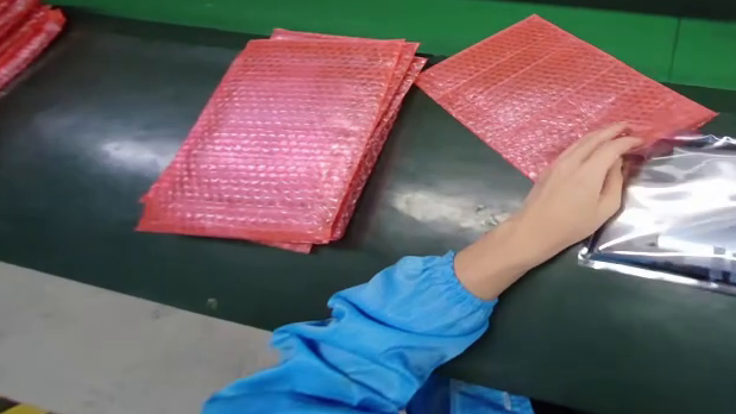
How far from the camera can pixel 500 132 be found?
1.287 feet

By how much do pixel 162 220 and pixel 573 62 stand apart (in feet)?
1.476

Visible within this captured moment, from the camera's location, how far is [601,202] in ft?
0.979

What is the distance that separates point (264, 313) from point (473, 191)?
0.753 ft

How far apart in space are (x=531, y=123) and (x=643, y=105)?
4.80 inches

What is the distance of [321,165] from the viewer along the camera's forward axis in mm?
433

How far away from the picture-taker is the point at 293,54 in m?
0.479

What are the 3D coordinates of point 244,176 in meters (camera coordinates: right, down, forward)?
(-0.109, -0.043, 0.461)

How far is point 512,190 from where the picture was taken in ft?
1.280

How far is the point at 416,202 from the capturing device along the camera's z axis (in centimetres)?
42.6

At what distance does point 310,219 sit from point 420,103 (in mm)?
186

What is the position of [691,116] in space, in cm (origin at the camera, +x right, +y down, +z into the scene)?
(28.3, -9.5, 28.2)

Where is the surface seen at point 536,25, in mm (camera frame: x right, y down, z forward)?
(176, -277, 399)

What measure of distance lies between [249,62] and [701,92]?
508 millimetres

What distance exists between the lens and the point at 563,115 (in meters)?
0.365

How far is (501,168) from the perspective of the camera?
399 mm

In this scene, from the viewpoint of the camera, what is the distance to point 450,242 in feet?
1.312
